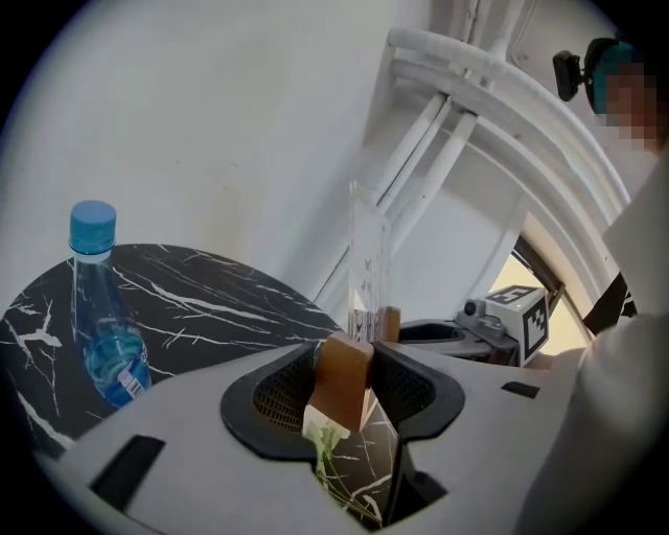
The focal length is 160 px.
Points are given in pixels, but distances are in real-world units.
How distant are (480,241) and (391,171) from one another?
0.631 m

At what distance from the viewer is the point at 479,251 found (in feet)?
2.319

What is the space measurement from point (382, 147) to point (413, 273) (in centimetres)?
77.4

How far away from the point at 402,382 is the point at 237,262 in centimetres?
57.3

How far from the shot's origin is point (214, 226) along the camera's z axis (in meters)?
0.429

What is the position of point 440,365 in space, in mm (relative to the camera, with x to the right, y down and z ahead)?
(44, 42, 54)

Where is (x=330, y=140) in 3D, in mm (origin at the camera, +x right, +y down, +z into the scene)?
(-30, -588, 620)

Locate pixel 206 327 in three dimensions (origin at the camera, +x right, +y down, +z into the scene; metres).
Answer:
(-0.247, 0.115, 0.238)

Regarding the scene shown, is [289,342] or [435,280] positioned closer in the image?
[289,342]

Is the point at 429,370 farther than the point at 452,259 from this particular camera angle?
No

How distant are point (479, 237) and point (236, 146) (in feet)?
3.773

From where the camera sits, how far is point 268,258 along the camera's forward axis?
774 mm

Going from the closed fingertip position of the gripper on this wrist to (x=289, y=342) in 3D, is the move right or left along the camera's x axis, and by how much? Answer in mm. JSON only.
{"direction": "left", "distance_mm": 120}

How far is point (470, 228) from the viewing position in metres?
0.711

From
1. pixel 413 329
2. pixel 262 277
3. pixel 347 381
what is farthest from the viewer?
pixel 262 277

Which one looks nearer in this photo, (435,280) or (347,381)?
(347,381)

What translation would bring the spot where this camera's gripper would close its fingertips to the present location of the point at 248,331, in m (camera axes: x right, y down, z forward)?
(-0.197, 0.085, 0.186)

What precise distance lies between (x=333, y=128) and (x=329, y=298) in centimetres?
79.9

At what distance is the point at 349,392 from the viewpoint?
0.078 metres

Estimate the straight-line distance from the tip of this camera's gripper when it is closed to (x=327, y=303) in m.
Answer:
0.668

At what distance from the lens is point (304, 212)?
813 mm

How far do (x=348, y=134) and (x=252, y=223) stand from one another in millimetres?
663

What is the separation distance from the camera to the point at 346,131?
2.139 feet

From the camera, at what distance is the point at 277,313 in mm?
402

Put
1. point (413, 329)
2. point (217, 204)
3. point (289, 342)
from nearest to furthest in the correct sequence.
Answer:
1. point (413, 329)
2. point (289, 342)
3. point (217, 204)

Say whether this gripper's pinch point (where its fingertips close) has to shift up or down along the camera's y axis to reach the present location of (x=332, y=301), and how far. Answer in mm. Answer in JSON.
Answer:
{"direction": "down", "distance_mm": 116}

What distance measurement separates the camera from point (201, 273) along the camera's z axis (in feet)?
1.116
